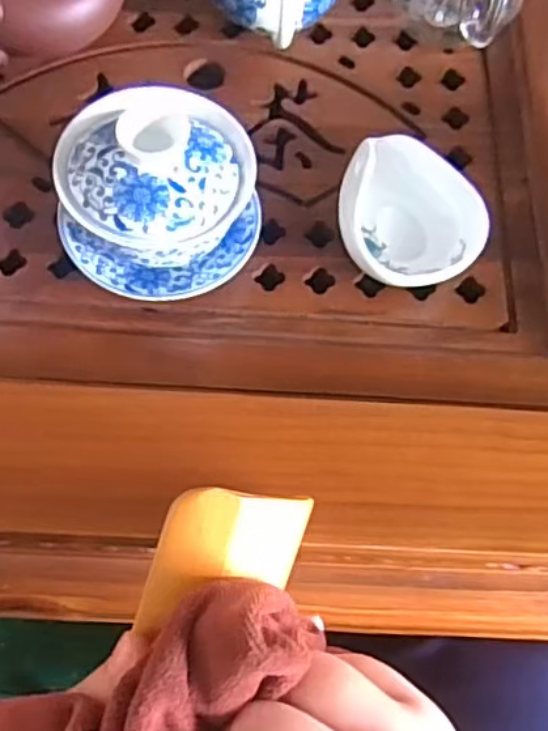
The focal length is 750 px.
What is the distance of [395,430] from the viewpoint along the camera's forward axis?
0.339m

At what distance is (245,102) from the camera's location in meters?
0.464

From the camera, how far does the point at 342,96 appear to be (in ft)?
1.546

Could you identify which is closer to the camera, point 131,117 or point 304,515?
point 304,515

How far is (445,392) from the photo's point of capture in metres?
0.370

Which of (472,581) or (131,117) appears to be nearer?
(131,117)

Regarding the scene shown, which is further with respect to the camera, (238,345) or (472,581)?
(472,581)

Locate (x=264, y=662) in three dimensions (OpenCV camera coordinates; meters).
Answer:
(-0.003, 0.092, 0.224)

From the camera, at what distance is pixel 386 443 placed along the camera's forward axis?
33.3 cm

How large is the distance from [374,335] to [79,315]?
0.506 ft

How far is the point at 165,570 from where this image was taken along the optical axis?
0.257 meters

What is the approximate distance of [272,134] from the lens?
0.455m

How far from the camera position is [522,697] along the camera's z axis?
515 mm

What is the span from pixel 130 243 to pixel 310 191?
0.438 feet

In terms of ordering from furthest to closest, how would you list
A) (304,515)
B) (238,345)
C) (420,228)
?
(420,228)
(238,345)
(304,515)

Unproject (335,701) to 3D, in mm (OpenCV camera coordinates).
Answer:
(21, 112, 242)

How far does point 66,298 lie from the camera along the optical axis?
39.4 cm

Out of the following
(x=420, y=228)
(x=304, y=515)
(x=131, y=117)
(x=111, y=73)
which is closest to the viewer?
(x=304, y=515)

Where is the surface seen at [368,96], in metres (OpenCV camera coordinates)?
(0.055, -0.160, 0.472)

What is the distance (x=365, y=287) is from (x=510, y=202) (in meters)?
0.105

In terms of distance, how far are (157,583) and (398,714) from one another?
9.3cm

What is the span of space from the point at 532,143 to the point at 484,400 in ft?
0.595

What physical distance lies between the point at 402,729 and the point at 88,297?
259 millimetres
